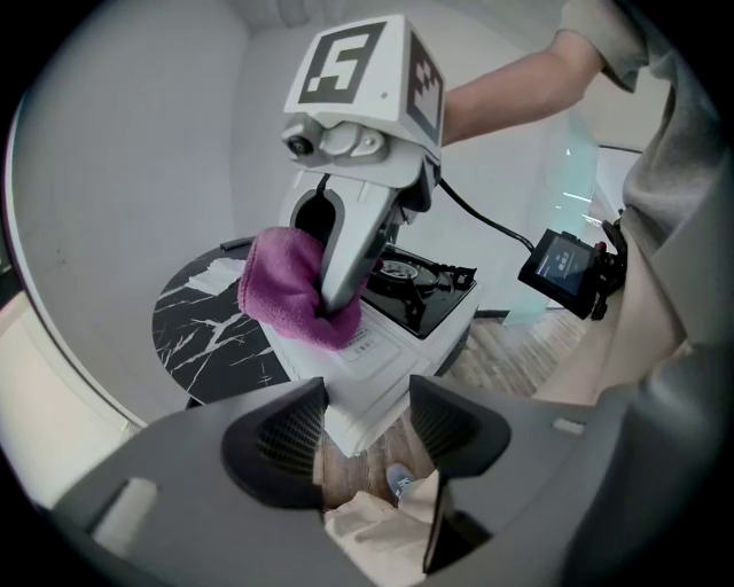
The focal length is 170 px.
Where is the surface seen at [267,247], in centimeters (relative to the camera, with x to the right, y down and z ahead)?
(-7.5, -3.4, 11.7)

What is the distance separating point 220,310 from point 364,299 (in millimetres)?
266

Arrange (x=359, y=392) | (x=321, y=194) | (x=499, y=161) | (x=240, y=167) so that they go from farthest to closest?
(x=499, y=161), (x=240, y=167), (x=321, y=194), (x=359, y=392)

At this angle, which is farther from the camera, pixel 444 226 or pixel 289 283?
pixel 444 226

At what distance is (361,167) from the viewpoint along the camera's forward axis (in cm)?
10.9

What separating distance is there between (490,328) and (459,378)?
908 millimetres

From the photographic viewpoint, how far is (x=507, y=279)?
1.589 metres

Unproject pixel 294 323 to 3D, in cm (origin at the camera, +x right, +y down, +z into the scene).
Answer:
(-5.0, 2.1, 11.2)

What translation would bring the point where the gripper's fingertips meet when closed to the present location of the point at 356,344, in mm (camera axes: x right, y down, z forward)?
(-17, -13, 22)

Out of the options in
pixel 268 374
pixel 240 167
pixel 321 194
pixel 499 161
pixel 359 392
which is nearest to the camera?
pixel 359 392

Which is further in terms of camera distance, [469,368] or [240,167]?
[469,368]

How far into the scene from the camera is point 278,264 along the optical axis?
0.117 m

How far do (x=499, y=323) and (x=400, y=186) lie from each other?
227.5cm

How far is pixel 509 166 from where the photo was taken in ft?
3.184

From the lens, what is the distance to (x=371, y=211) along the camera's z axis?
11.3cm

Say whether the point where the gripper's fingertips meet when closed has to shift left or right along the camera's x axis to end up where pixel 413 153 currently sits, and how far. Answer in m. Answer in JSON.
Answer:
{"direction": "right", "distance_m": 0.023}

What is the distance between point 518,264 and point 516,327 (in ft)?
2.587

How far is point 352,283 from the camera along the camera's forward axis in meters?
0.130

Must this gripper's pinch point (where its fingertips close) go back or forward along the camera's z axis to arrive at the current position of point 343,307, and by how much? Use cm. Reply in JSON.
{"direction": "forward", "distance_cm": 3.0}

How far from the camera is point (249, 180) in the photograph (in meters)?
0.808

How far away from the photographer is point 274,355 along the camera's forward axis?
0.202 m

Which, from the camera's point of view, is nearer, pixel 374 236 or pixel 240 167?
pixel 374 236

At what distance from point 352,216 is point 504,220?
5.713 ft

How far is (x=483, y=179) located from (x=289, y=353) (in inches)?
63.34

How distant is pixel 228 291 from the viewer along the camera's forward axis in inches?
11.81

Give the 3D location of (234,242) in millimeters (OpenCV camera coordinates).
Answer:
(-492, -186, 536)

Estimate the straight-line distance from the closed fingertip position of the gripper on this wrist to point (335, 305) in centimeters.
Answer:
5.9
